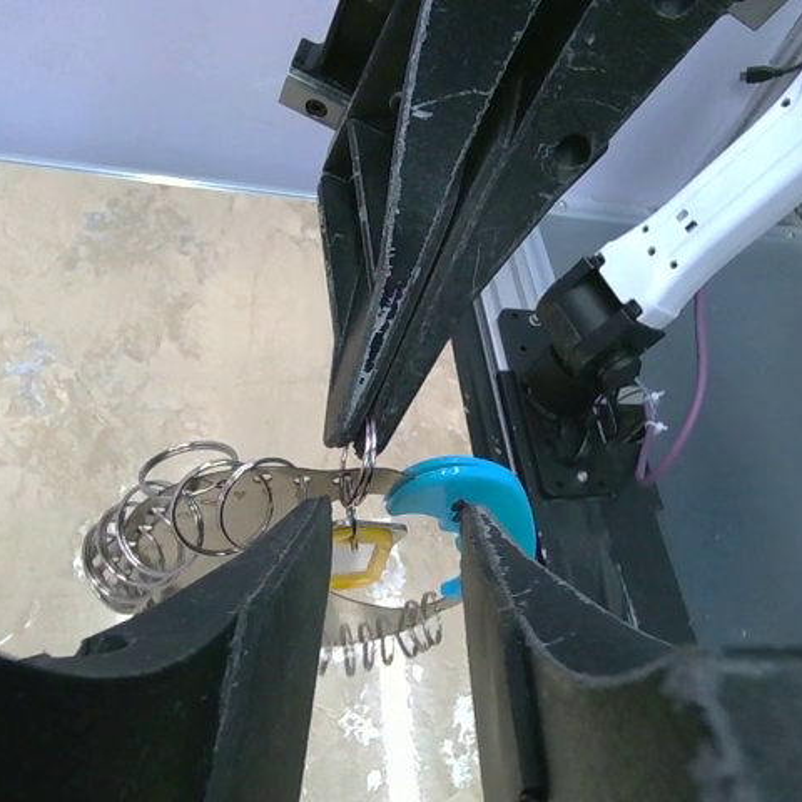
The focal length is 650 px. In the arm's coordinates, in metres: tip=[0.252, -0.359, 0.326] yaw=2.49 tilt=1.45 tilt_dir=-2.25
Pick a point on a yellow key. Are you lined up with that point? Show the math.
Yellow key: at (373, 533)
Spot straight below the gripper: (376, 550)
Offset right in the image ≈ -0.001 m
Offset up in the image ≈ 0.004 m
Image right, in the arm's axes = (cos(yaw), sin(yaw)) = (cos(2.49), sin(2.49)) = (-0.795, 0.606)
Image up, in the arm's axes = (-sin(yaw), cos(yaw)) = (-0.606, -0.795)
Move = offset right × image right + offset up × image up = -0.001 × (-0.795, 0.606) + 0.004 × (-0.606, -0.795) = (-0.002, -0.004) m
Goal = tip + move = (0.252, -0.359) + (-0.002, -0.004) = (0.250, -0.363) m
Distance to move = √((-0.002)² + (-0.004)²) = 0.004 m
Lined up (within 0.02 m)? 0.004 < 0.02, so yes
